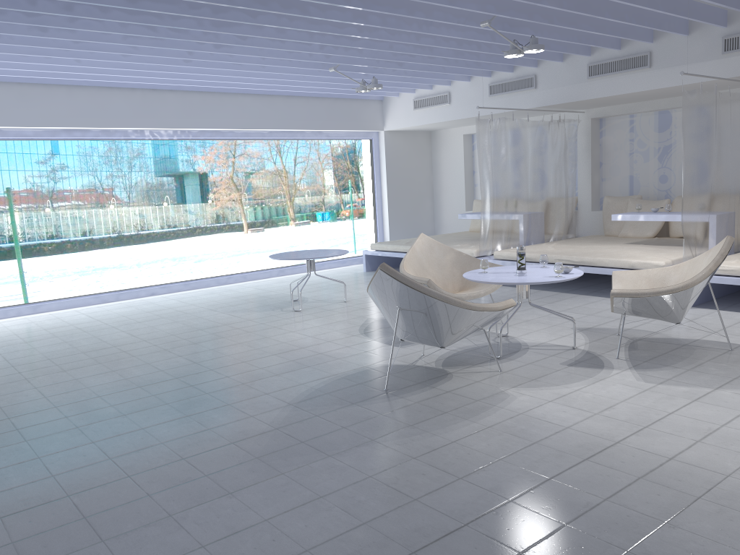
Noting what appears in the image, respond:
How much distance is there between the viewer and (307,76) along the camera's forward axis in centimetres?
759

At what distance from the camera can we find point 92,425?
11.4 feet

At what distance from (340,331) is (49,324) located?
3103 mm

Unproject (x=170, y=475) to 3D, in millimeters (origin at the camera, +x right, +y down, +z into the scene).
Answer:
(-874, 867, 2802)

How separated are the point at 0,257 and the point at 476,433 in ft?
24.4

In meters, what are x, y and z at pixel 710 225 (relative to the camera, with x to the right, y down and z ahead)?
(3.08, -0.47, 5.81)

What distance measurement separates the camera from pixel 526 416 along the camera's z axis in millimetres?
3260

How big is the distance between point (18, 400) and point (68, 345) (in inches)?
59.8

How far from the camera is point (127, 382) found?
425cm

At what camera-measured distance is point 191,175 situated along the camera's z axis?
32.0ft

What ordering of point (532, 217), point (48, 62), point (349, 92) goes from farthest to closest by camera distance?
point (349, 92), point (532, 217), point (48, 62)

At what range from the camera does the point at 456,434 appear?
308 cm

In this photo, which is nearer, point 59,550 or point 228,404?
point 59,550

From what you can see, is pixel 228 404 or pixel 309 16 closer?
pixel 228 404

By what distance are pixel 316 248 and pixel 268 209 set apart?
1181mm

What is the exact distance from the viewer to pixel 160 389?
4.05 m

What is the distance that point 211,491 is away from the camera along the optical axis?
264cm

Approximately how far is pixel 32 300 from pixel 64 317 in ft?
7.21

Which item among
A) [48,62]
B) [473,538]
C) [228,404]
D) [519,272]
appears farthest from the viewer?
[48,62]

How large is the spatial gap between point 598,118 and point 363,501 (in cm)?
714

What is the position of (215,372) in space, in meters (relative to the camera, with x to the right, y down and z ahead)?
(-1.05, 0.65, 4.37)

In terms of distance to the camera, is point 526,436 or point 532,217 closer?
point 526,436

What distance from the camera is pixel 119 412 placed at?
3.67 m
